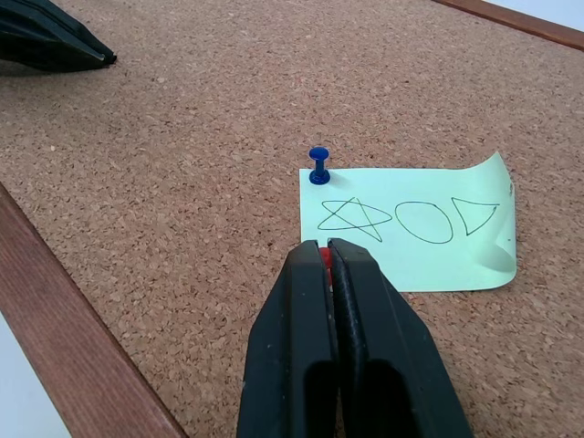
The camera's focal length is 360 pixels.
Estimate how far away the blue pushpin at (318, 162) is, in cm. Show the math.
Actual size ~ 1.3 cm
Endpoints: (318, 147), (320, 184)
Size in pixels = sqrt((320 - 318)**2 + (184 - 147)**2) = 37 px
Depth = focal length * actual size / size in pixels = 360 * 1.3 / 37 = 12.6 cm
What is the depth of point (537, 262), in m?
0.112
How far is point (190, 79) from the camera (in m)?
0.170
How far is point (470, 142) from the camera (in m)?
0.146
